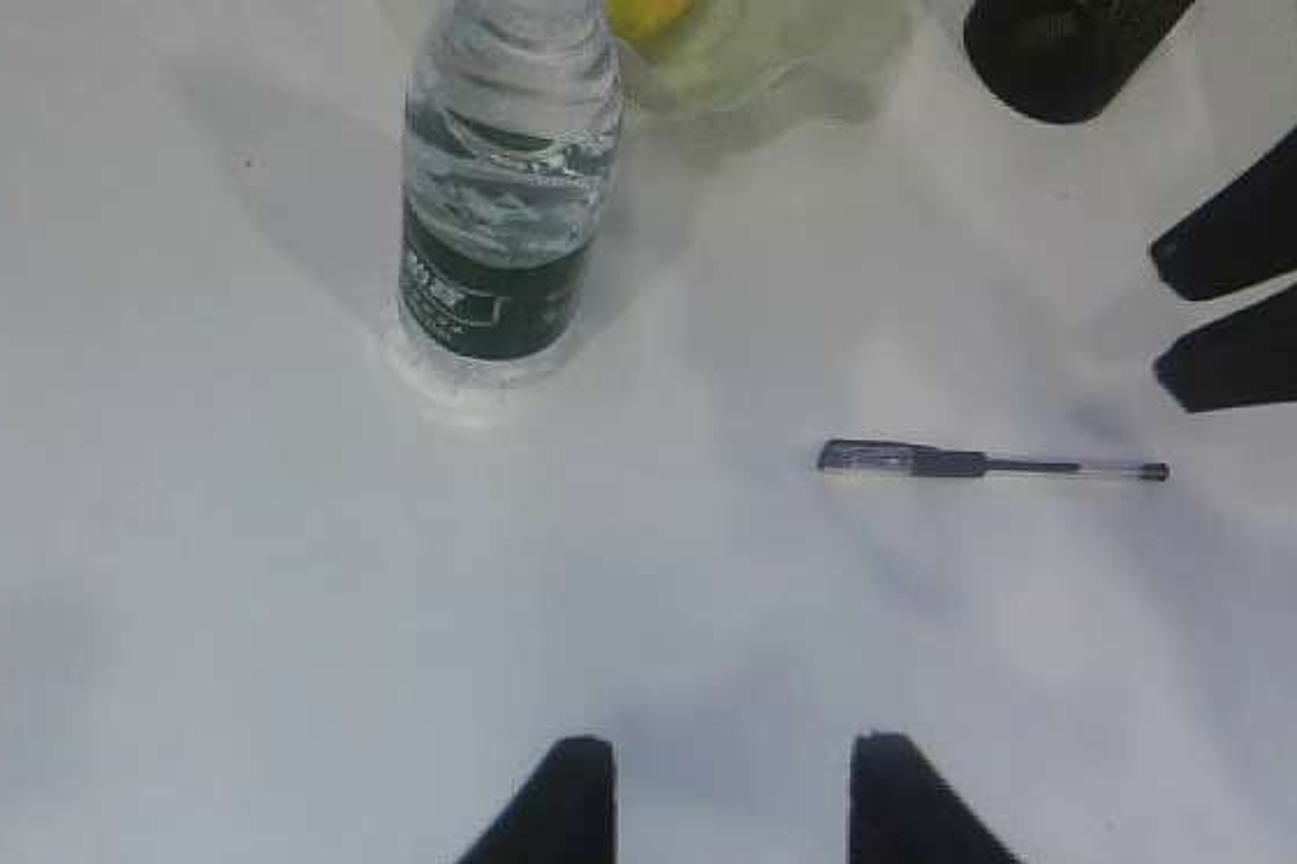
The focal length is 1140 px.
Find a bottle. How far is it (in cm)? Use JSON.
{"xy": [515, 86], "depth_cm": 27.6}
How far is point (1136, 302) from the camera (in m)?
0.499
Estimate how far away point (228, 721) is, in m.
0.335
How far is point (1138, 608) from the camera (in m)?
0.439
